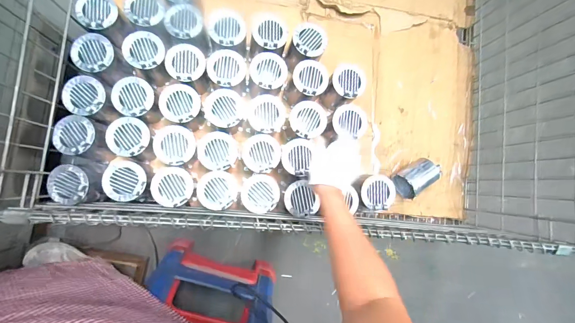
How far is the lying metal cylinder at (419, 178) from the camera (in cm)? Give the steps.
Opposite edges: (398, 194), (439, 164)
Actual span ≈ 16.2 cm
Span in pixels = √((439 - 398)² + (194 - 164)²) = 51 px
Focal length ≈ 290 px
Depth = focal length × actual span / span in pixels = 290 × 16.2 / 51 = 92.1 cm
